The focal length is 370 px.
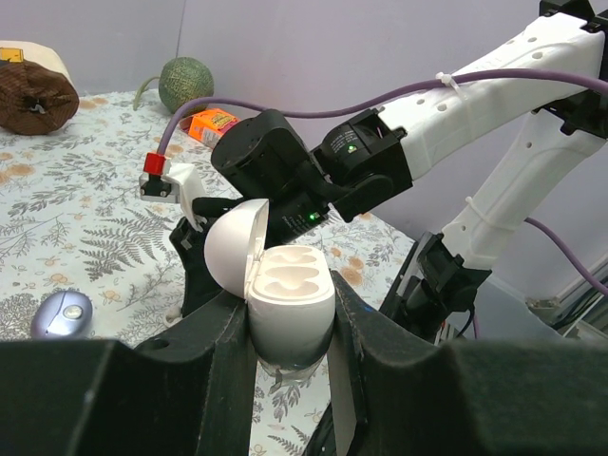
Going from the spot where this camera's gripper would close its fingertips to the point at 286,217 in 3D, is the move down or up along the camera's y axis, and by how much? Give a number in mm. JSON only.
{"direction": "up", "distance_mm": 31}

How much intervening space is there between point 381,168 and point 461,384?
0.30 meters

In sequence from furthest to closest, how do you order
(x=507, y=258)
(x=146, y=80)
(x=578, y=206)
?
(x=146, y=80), (x=507, y=258), (x=578, y=206)

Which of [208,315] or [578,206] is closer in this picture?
[208,315]

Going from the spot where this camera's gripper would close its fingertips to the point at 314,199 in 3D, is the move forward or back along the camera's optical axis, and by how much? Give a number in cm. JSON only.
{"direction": "forward", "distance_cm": 18.6}

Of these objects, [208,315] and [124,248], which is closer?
[208,315]

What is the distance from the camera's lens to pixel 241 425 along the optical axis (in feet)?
0.32

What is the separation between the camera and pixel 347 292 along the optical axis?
116mm

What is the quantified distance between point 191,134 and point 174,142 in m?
0.05

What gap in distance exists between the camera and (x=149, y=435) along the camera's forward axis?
0.05m

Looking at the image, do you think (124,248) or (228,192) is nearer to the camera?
(124,248)

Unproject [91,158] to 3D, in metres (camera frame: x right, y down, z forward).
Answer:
(-0.333, -0.119, 0.601)

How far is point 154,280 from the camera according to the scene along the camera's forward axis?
46.0cm

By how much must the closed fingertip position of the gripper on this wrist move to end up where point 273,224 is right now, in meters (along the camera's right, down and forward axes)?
(-0.020, -0.024, 0.193)

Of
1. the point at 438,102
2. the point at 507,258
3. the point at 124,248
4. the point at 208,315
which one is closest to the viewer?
the point at 208,315

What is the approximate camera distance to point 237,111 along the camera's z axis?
2.983 feet

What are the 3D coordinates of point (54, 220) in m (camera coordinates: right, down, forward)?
(-0.311, -0.014, 0.474)

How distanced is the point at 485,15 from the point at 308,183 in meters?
0.54

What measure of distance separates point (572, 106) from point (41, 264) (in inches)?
22.86

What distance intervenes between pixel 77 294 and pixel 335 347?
0.36 m

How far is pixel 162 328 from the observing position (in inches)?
16.26

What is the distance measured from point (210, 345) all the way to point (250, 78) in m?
0.88

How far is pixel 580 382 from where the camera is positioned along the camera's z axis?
3.2 cm

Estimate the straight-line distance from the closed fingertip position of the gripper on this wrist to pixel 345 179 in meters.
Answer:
0.19

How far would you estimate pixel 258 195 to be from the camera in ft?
1.04

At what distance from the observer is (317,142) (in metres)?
0.85

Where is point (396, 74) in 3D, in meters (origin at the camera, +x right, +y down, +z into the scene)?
(0.195, -0.305, 0.721)
